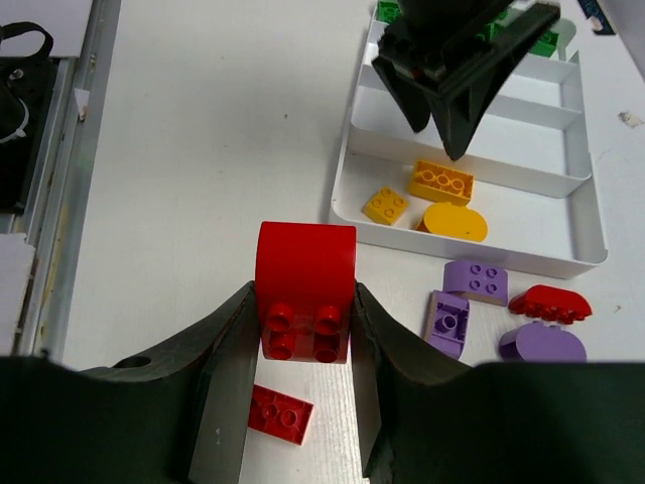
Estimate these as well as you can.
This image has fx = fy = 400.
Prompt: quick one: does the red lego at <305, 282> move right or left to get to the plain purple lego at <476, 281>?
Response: right

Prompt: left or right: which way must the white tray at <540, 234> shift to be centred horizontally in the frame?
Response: left

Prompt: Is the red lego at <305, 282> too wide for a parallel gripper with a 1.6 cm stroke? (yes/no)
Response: yes

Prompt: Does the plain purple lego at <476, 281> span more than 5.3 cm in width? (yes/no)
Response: no

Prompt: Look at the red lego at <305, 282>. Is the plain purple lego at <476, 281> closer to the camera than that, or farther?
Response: farther

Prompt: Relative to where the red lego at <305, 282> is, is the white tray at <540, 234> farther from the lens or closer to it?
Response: farther

